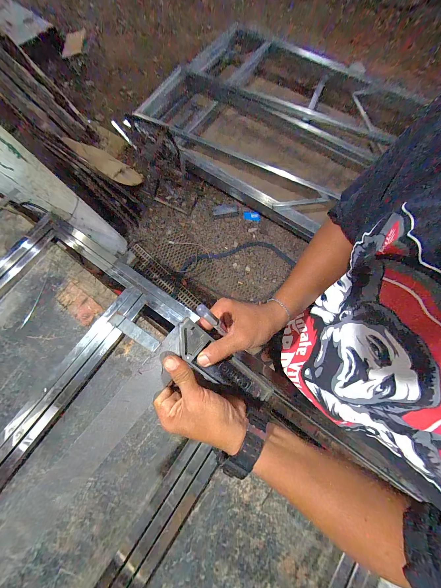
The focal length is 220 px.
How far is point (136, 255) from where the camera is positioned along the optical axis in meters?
1.515

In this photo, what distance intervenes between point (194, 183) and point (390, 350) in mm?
1678

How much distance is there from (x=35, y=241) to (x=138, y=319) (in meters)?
0.445

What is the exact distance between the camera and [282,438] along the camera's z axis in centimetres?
28.0

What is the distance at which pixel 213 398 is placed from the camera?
0.257m

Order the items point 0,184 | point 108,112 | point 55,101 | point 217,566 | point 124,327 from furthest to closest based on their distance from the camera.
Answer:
point 108,112 → point 55,101 → point 0,184 → point 217,566 → point 124,327

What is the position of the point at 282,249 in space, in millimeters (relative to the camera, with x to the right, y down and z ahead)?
(438, -314, 1585)

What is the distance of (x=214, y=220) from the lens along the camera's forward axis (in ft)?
5.414

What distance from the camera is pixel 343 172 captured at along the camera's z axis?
1.640 metres

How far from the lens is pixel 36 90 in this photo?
1.314m

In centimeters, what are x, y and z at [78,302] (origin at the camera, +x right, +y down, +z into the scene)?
(-42.6, 2.6, 67.3)

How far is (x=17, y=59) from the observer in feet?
3.926

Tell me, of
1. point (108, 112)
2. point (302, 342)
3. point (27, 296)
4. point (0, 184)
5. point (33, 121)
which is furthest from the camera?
point (108, 112)

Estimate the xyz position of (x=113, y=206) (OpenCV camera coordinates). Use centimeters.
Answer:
(-66.8, -55.0, 139.9)

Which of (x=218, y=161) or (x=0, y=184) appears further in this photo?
(x=218, y=161)

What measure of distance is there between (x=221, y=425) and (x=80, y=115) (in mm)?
2253

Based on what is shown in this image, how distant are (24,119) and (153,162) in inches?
23.79

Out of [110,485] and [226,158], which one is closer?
[110,485]

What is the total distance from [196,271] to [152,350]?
51.63 inches

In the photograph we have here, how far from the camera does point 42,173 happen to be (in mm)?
876

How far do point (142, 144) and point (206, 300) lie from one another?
0.967m

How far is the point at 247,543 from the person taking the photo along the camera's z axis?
1.649 feet

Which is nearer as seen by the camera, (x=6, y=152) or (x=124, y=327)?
(x=124, y=327)
